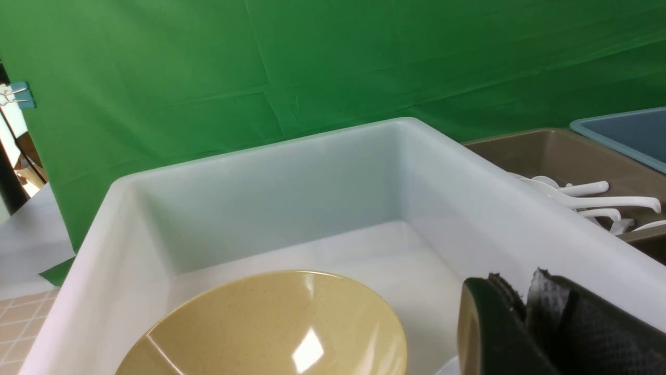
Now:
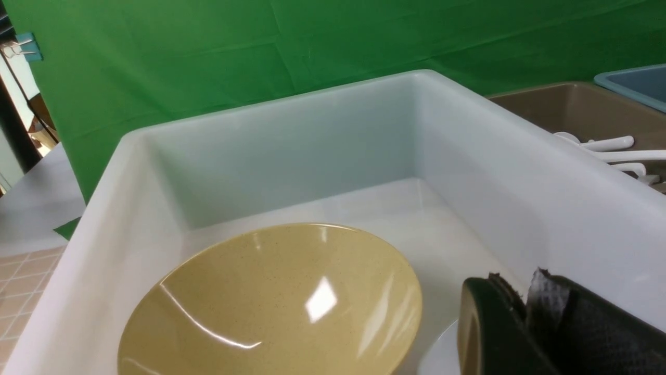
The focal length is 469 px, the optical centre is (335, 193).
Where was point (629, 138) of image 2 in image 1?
[604, 183]
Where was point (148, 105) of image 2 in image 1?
[138, 151]
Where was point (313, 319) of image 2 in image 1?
[300, 369]
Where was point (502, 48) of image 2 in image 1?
[481, 97]
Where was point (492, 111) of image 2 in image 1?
[472, 161]
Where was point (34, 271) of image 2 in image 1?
[18, 317]
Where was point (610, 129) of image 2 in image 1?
[586, 175]
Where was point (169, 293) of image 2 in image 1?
[156, 344]
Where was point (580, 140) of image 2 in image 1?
[559, 184]
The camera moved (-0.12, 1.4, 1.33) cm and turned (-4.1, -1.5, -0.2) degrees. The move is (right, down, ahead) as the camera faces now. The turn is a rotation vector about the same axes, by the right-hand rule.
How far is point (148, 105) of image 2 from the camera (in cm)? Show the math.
Match in image 1: (138, 151)
Lens distortion: small
Without the rotation = (138, 151) rotated by (4.1, 1.5, 0.2) degrees = (151, 117)
Disparity in y = 117 − 105 = 12 px
Pixels from centre = 117 − 193 = -76 px
Depth = (focal length × move down − pixels from centre × move ahead) / disparity = (469 × 1.4 − (-76) × 1.33) / 12 = (656.6 − (-101.08)) / 12 = 757.68 / 12 = 63.1 cm
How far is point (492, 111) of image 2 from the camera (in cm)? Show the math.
Match in image 1: (472, 161)
Lens distortion: small
Without the rotation = (472, 161) rotated by (4.1, 1.5, 0.2) degrees = (487, 127)
Disparity in y = 127 − 111 = 16 px
Pixels from centre = 127 − 193 = -66 px
Depth = (focal length × move down − pixels from centre × move ahead) / disparity = (469 × 1.4 − (-66) × 1.33) / 16 = (656.6 − (-87.78)) / 16 = 744.38 / 16 = 46.5 cm
